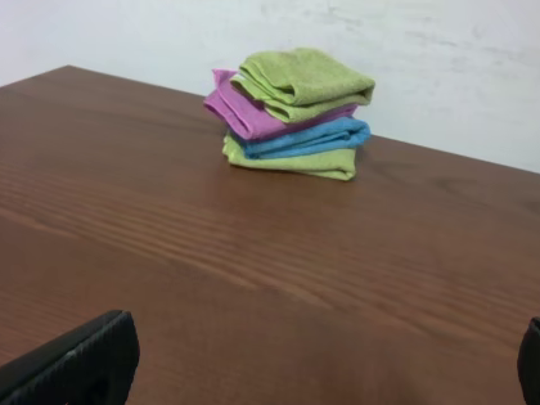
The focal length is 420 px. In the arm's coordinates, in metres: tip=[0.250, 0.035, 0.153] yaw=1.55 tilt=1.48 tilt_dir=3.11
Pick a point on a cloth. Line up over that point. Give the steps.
Cloth: at (255, 126)
Spot straight below the gripper: below the image
Offset right in the image ≈ -0.062 m
Offset up in the image ≈ 0.346 m
Image right, in the arm's axes = (cos(yaw), sin(yaw)) = (cos(1.55), sin(1.55)) = (0.021, 1.000)
Image up, in the arm's axes = (-sin(yaw), cos(yaw)) = (-1.000, 0.021)
Move = offset right · image right + offset up · image up = -0.062 · (0.021, 1.000) + 0.346 · (-1.000, 0.021) = (-0.347, -0.055) m
Target = tip + move = (0.250, 0.035) + (-0.347, -0.055) = (-0.097, -0.020) m
Length of the move = √((-0.347)² + (-0.055)²) = 0.351 m
Lined up before the move (within 0.02 m)? 0.351 ≥ 0.02, so no
